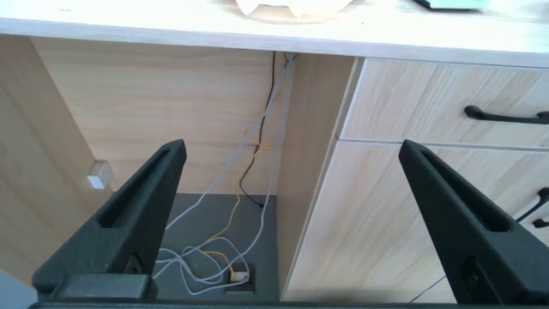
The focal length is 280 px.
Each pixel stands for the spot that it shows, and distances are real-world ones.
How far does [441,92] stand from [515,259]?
34.6cm

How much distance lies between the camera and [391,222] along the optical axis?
0.599 meters

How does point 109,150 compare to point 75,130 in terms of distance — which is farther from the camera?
point 109,150

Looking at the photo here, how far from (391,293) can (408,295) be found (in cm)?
6.4

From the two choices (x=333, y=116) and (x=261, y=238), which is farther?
(x=261, y=238)

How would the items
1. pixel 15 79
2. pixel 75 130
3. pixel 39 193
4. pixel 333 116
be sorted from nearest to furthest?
pixel 333 116, pixel 15 79, pixel 39 193, pixel 75 130

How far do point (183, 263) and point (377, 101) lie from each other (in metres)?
1.001

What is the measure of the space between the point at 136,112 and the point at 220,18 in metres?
0.780

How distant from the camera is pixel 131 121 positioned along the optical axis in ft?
3.350

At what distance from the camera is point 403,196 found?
532mm

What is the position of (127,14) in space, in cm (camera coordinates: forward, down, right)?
(33.1, -16.6, -17.0)

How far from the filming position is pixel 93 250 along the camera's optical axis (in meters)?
0.073

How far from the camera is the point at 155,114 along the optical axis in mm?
1002

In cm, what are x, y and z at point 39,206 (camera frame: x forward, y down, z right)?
(85.8, 13.8, -70.0)

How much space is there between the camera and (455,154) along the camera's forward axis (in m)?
0.450

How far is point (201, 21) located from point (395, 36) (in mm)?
224

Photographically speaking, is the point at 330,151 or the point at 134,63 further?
the point at 134,63

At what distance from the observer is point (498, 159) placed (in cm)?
46.2

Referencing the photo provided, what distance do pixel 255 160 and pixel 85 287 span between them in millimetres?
1104

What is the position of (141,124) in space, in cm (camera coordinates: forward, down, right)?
(103.1, -12.7, -47.9)

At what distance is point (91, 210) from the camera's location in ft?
3.653

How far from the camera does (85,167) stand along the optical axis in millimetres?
1069

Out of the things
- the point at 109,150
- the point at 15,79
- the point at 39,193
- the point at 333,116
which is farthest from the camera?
the point at 109,150
